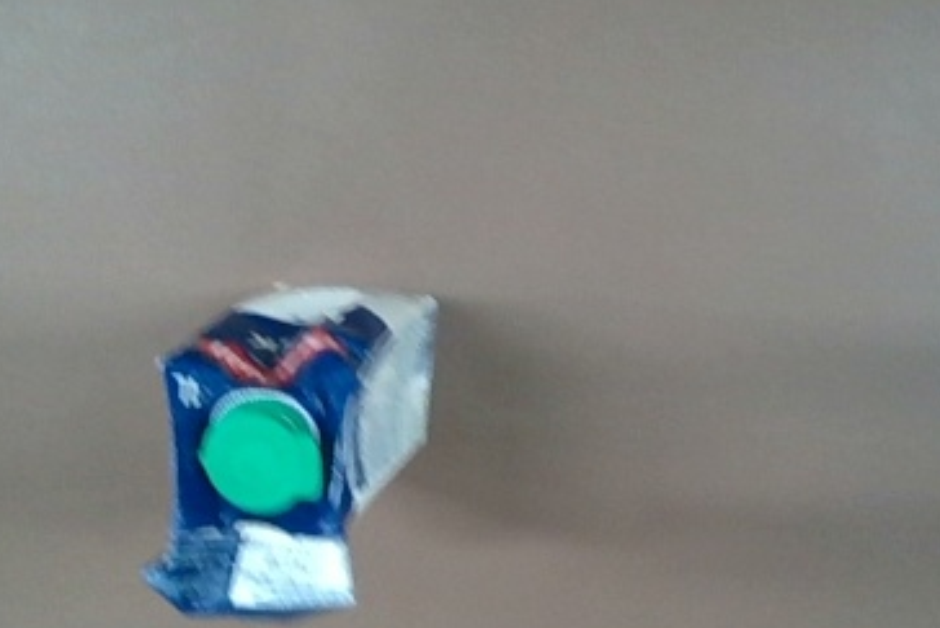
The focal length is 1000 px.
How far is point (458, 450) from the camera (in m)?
0.475
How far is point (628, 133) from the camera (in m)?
0.440
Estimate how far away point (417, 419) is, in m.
0.443
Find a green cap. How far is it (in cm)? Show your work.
Position in the image: (262, 453)
Edges: (241, 404), (284, 509)
Size in pixels = √((284 − 241)² + (509 − 404)²) = 113 px
Physical size ≈ 3.2 cm
Distance from the camera = focal length × physical size / size in pixels = 1000 × 3.2 / 113 = 28.3 cm
